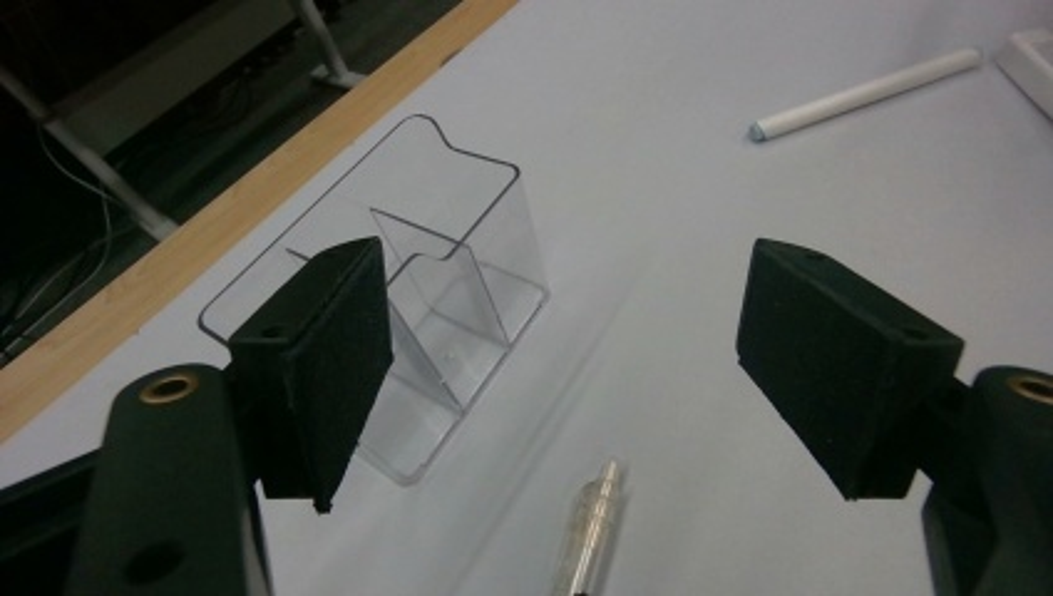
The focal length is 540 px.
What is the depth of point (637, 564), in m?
0.21
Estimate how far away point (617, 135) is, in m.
0.37
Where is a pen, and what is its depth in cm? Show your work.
Location: (589, 527)
Opposite edges: (570, 524), (610, 535)
Span in pixels = √((610 - 570)² + (535 - 524)²) = 41 px
True span ≈ 1.7 cm
Depth = focal length · true span / span in pixels = 540 · 1.7 / 41 = 22.4 cm
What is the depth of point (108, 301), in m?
0.41
